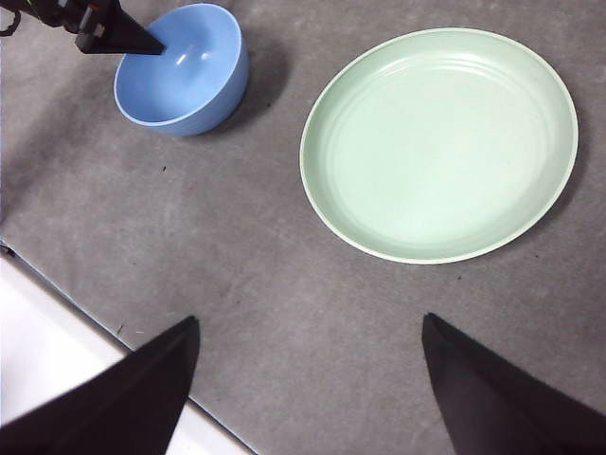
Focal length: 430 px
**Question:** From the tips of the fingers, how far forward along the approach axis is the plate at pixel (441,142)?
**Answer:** Around 0.237 m forward.

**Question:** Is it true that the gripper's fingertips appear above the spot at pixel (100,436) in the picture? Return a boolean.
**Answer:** True.

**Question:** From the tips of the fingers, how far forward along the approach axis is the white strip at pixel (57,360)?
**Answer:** Around 0.210 m forward.

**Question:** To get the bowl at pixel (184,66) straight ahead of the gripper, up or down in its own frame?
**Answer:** Move up.

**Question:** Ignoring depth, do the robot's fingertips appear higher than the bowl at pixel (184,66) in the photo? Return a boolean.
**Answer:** False.

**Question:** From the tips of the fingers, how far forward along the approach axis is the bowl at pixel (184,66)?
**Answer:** Around 0.383 m forward.

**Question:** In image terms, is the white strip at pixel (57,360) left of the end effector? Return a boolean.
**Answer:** True

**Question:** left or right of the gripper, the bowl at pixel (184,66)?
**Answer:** Left, I think.

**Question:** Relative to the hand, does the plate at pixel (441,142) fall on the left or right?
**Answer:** Right!

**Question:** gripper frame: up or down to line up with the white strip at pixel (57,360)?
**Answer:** Move the gripper down.

